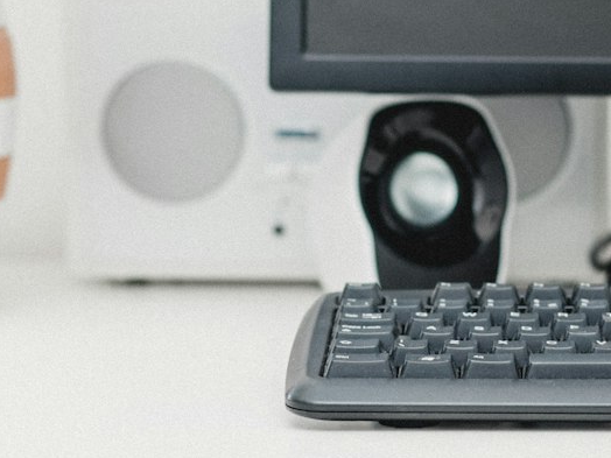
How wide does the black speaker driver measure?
67 mm
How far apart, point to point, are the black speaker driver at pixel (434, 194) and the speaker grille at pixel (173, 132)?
152 mm
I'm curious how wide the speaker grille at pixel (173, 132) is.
70 mm
